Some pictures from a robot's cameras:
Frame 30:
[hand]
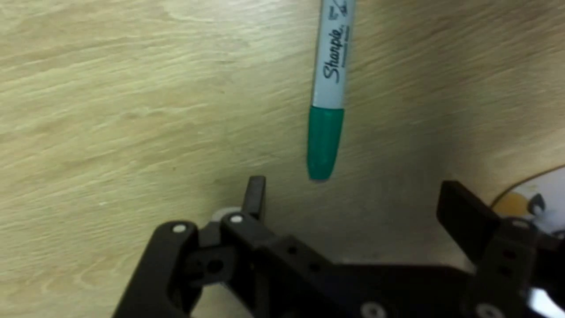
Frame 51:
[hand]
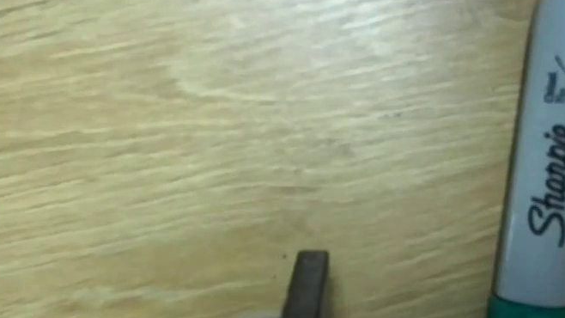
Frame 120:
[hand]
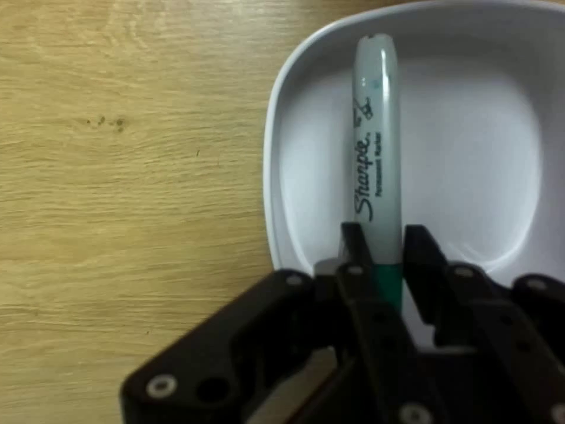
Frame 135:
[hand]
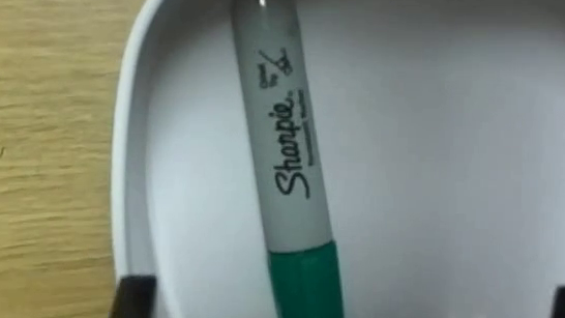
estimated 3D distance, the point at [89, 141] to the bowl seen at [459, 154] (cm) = 13
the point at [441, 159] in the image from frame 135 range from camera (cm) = 27
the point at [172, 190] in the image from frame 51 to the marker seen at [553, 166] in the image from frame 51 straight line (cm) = 10
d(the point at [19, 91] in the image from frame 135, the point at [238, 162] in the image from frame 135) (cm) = 8
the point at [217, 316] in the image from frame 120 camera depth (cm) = 11
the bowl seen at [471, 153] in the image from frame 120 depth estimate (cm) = 27
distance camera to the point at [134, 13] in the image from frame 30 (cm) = 19
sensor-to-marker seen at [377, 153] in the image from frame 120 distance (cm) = 16
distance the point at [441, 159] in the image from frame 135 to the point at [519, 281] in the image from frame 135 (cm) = 6
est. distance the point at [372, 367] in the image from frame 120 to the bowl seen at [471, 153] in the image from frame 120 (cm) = 22
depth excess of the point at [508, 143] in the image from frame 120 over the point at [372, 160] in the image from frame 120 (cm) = 10
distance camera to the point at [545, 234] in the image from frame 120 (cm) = 26
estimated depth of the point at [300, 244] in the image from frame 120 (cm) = 28
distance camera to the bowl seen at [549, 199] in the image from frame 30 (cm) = 27
